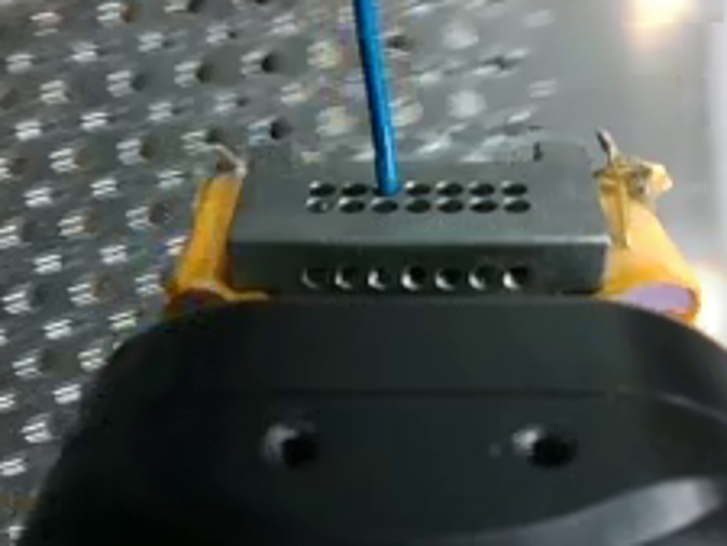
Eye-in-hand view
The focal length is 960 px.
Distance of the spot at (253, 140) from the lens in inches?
11.7 inches
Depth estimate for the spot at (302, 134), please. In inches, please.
11.7 inches
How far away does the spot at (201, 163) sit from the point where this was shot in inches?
11.7 inches
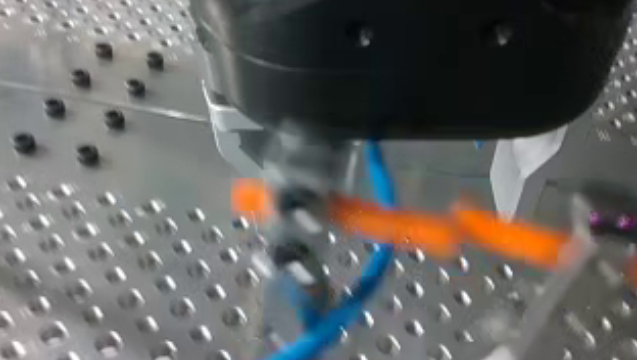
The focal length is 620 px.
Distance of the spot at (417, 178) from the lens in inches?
12.4 inches
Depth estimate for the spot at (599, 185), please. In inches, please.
12.9 inches
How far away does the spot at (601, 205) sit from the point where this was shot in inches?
12.4 inches
